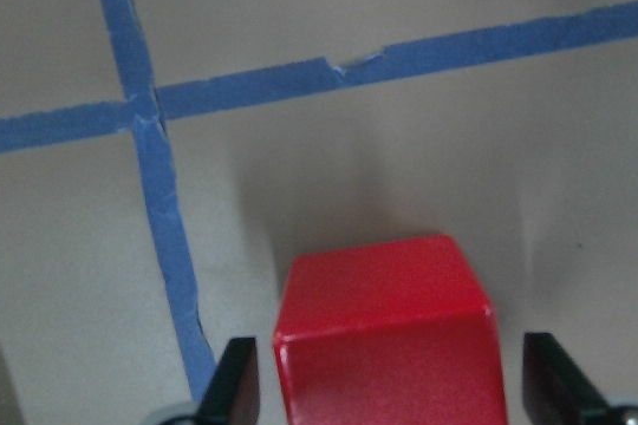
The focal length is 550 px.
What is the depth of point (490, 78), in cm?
15.7
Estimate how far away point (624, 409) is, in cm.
10.7
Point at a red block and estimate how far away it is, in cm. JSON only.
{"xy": [388, 350], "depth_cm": 12.0}
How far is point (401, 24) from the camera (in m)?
0.155
